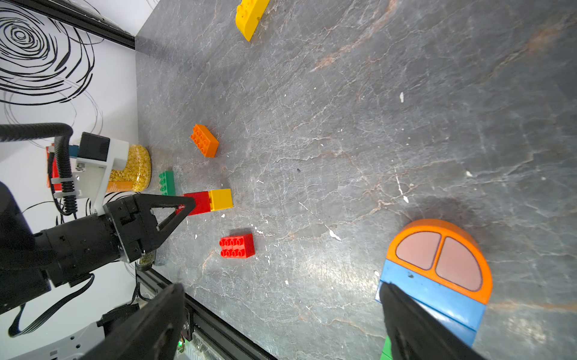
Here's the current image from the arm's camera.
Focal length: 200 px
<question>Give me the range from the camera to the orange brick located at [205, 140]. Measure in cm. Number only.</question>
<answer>36.8</answer>
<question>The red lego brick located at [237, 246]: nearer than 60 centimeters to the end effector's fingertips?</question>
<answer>Yes</answer>
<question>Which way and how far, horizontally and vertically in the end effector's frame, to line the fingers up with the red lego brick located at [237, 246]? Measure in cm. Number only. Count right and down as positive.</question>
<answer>[-7.4, 14.5]</answer>
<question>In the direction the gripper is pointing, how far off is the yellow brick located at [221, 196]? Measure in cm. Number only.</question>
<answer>23.0</answer>
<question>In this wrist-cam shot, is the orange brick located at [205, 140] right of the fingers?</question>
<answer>No</answer>
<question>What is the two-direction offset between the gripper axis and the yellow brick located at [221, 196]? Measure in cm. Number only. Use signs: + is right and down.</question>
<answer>[-10.7, 8.9]</answer>
